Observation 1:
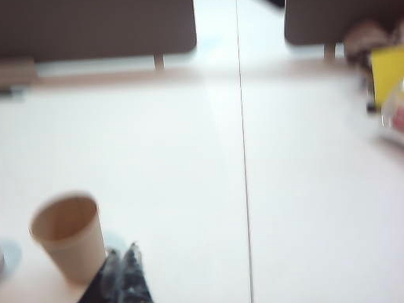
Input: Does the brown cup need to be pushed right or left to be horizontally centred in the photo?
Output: right
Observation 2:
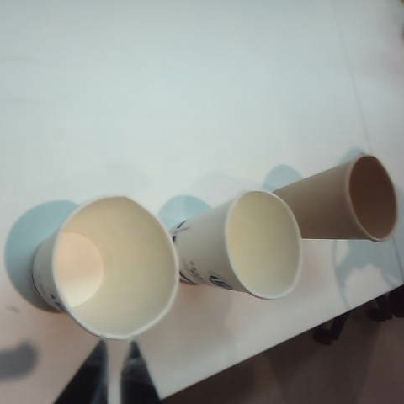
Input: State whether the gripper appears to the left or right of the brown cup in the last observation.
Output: left
